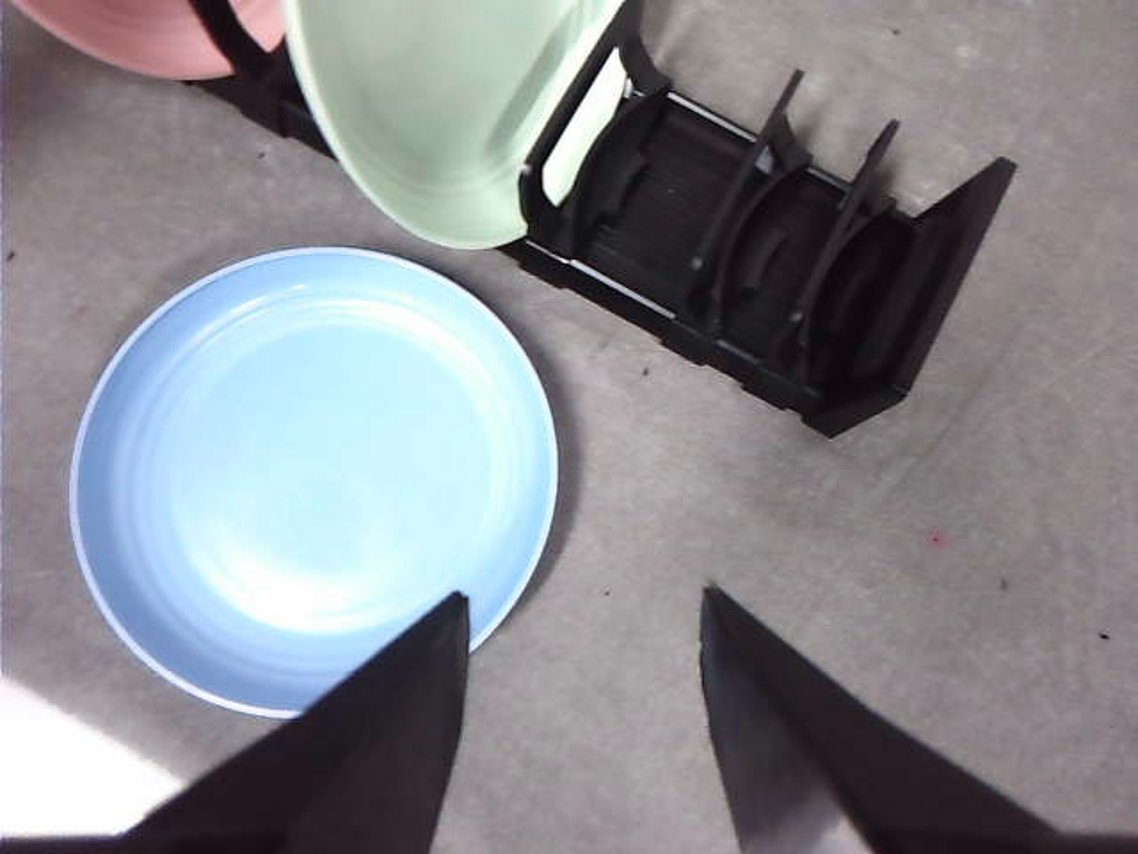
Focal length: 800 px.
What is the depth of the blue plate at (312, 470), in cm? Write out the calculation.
Real span ≈ 20.3 cm
Edges: (78, 557), (543, 388)
Span in the image = √((543 − 78)² + (557 − 388)²) = 495 px
Depth = focal length × real span / span in the image = 800 × 20.3 / 495 = 32.8 cm
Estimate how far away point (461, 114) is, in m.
0.35
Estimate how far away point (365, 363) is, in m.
0.37
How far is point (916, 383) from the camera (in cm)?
39.8
